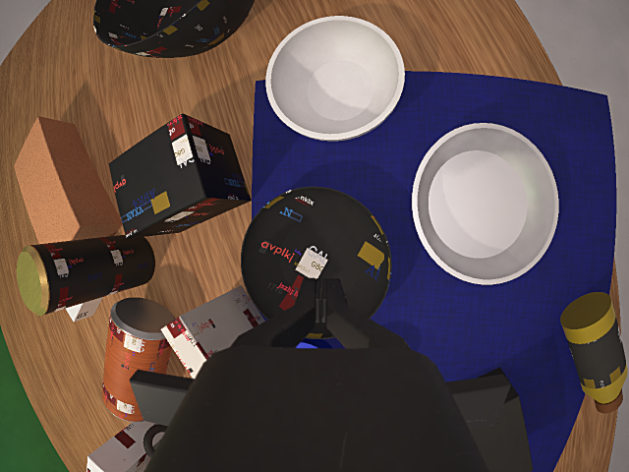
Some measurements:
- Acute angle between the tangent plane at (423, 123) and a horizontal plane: 0 deg
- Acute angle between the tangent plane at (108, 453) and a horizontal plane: 90 deg
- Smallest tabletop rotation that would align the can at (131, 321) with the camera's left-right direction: 67 deg
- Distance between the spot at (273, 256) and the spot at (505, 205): 7 inches
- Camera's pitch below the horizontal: 77 deg
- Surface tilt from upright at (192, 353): 90 deg
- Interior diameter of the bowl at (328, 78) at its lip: 4 inches
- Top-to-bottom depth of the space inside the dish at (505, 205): 1 inch
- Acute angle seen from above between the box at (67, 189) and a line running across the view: 51 deg
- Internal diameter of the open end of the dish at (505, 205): 4 inches
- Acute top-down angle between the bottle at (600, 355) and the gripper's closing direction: 56 deg
